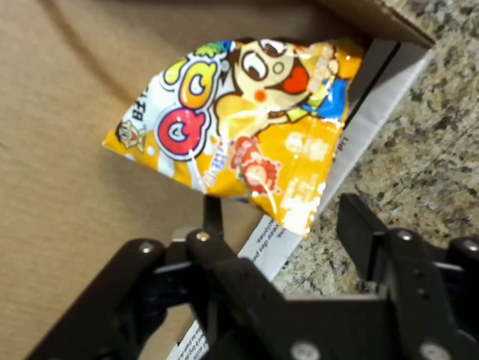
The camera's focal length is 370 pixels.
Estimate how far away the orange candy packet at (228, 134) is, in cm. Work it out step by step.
True size ~ 6.5 cm
Endpoints: (203, 193), (269, 39)
Apparent size = sqrt((269 - 203)**2 + (193 - 39)**2) = 168 px
Distance from the camera = focal length * true size / apparent size = 370 * 6.5 / 168 = 14.3 cm
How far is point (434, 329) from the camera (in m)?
0.075
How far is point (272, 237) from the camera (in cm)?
20.4
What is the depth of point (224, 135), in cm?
14.0
